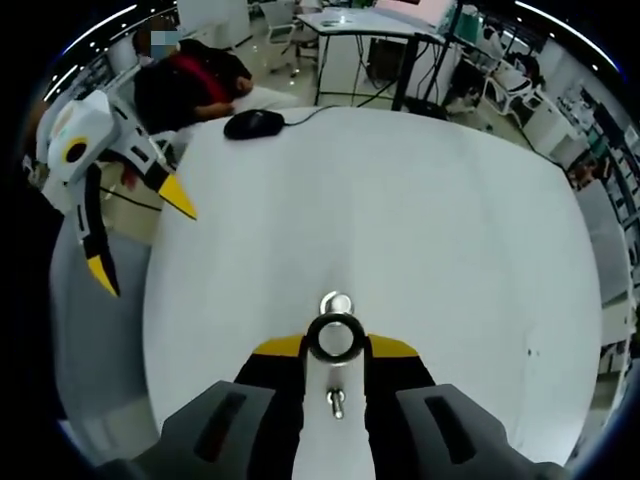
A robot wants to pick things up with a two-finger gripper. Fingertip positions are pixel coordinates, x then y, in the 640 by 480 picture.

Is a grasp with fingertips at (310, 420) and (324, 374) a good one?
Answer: No

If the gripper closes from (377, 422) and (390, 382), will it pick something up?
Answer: No

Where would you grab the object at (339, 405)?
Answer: [[320, 404], [352, 397]]

